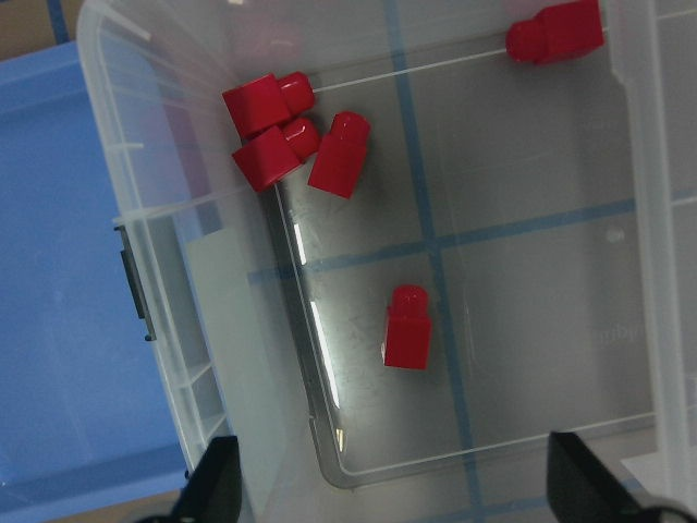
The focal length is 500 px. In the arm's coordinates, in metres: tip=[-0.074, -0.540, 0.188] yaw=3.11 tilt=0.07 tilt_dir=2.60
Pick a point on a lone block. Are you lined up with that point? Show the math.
Lone block: at (410, 326)
Going straight down, the gripper lands at: (350, 294)
Gap right in the image ≈ 0.040 m
Gap up in the image ≈ -0.018 m
Image right, in the arm's axes = (cos(yaw), sin(yaw)) = (cos(3.11), sin(3.11)) = (-1.000, 0.032)
Image up, in the arm's axes = (-sin(yaw), cos(yaw)) = (-0.032, -1.000)
Move = gap right × image right + gap up × image up = 0.040 × (-1.000, 0.032) + (-0.018) × (-0.032, -1.000) = (-0.039, 0.019) m
New position = tip + move = (-0.074, -0.540) + (-0.039, 0.019) = (-0.113, -0.521) m
Distance to move = √((-0.039)² + 0.019²) = 0.043 m
Lined up (within 0.02 m)? 0.043 ≥ 0.02, so no
